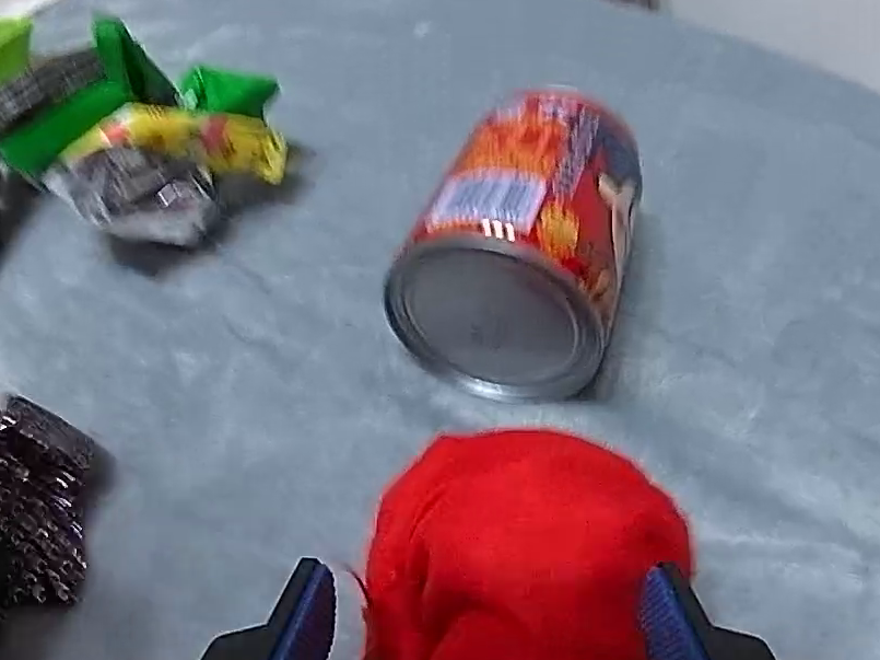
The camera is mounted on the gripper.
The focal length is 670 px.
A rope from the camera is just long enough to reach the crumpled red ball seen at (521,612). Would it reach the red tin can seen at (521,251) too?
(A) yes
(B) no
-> B
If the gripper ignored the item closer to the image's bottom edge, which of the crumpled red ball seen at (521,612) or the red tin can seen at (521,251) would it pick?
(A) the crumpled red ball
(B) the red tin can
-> B
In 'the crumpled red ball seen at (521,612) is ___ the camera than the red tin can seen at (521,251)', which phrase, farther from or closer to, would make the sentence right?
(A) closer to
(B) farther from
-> A
